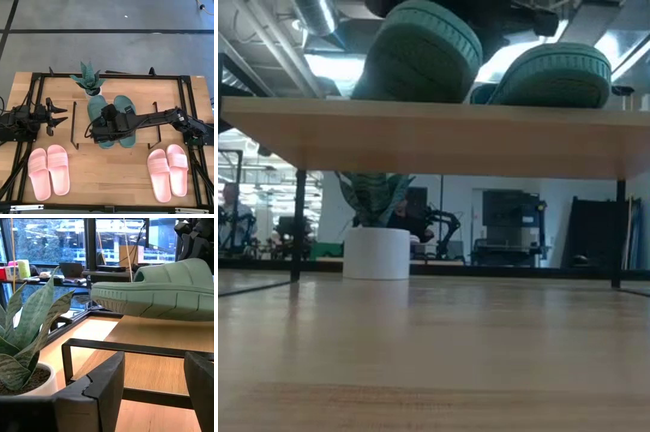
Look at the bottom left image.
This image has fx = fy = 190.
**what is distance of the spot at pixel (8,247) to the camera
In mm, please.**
about 3326 mm

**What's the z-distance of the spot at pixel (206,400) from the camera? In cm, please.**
about 7.3 cm

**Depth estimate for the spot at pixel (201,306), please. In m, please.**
about 0.211 m

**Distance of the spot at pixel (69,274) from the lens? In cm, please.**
about 241.9 cm

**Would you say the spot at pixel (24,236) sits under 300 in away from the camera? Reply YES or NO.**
YES

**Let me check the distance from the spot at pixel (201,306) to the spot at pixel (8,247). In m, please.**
about 3.721 m

